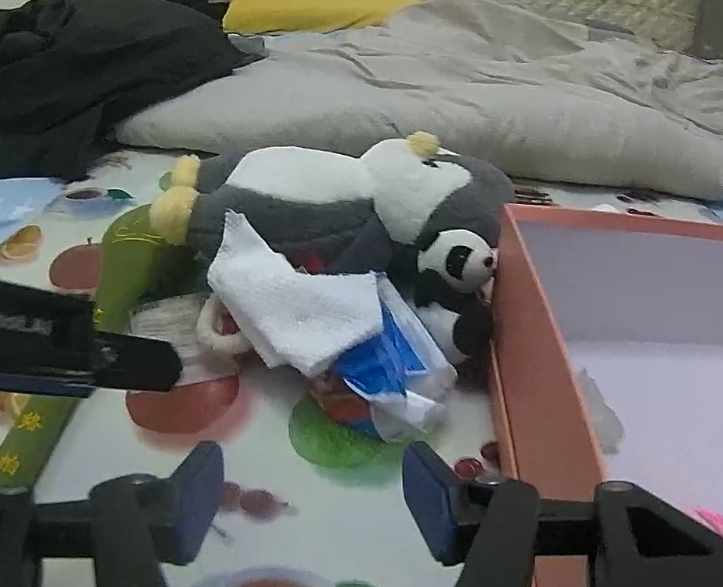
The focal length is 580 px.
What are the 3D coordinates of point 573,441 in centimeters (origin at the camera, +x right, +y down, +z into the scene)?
(9.5, 6.4, 23.9)

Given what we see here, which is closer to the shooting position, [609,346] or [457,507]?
[457,507]

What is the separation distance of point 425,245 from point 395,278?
52 mm

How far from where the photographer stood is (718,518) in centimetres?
31.1

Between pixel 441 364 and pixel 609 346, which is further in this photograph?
pixel 609 346

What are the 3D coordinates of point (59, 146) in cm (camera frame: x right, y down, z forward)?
(-41.7, -21.0, 71.3)

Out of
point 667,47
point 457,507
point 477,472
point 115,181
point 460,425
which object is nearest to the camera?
point 457,507

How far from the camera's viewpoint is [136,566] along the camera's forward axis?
64mm

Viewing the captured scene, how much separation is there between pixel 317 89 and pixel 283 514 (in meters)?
0.693

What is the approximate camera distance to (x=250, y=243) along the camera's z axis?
432 mm

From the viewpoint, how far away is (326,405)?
0.392 metres

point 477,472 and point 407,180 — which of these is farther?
point 407,180

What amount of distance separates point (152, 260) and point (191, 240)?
5.5cm

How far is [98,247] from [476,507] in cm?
57.2

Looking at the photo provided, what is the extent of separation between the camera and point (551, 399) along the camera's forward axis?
10.85 inches

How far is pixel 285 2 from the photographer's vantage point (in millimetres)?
1676

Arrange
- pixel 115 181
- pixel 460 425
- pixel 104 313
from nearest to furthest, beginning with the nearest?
1. pixel 460 425
2. pixel 104 313
3. pixel 115 181

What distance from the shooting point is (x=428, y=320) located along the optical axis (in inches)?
16.86

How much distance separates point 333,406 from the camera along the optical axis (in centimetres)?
38.9

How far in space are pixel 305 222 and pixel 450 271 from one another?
12.4cm

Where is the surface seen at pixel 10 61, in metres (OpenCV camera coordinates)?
(-0.513, -0.354, 0.698)

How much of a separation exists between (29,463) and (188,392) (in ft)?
0.429

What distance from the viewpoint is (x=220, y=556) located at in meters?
0.296
